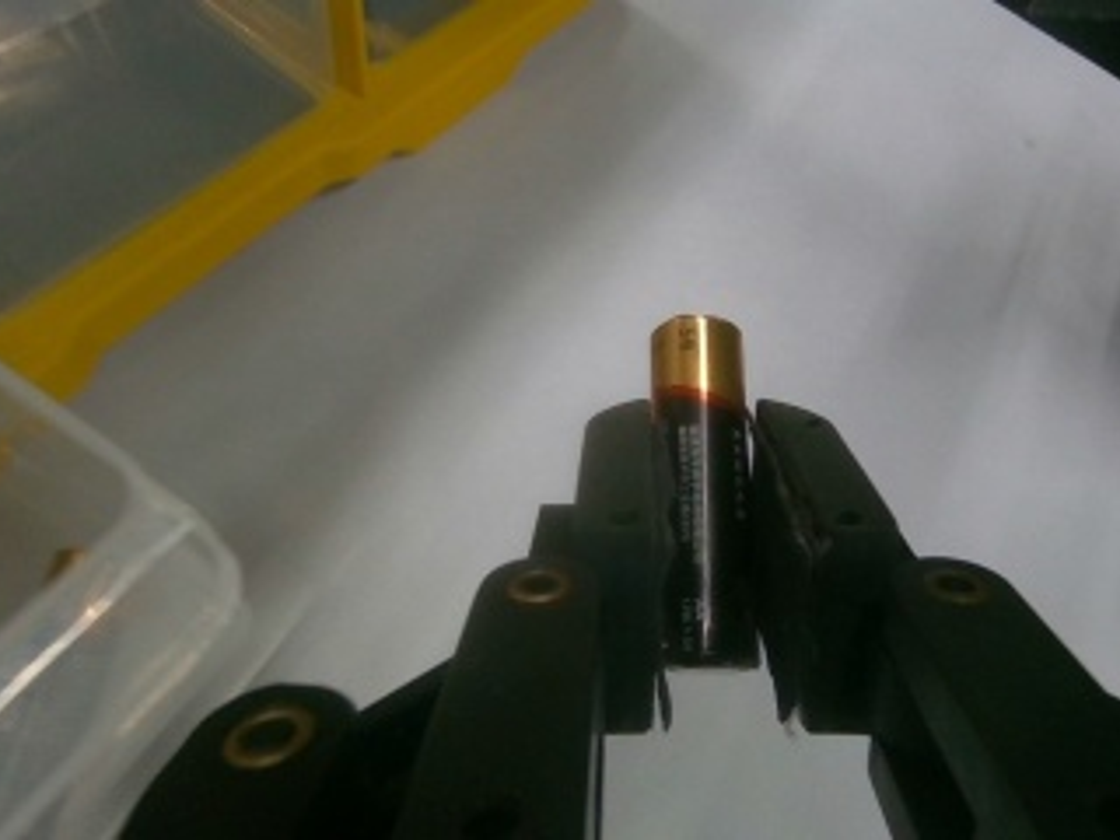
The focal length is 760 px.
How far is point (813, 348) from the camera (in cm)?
25.1
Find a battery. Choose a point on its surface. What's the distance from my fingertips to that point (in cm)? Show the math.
Where the fingertips would meet: at (694, 470), depth ≈ 11.4 cm
Battery: at (708, 638), depth ≈ 8.6 cm
Forward = object depth − fingertip depth = 8.6 − 11.4 = -2.8 cm
Right of the fingertips ≈ -0.1 cm
Down from the fingertips ≈ 1.7 cm
Total distance = √(forward² + right² + down²) = √((-2.8)² + (-0.1)² + 1.7²) = 3.3 cm
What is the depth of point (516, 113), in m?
0.263
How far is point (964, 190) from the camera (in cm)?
30.1
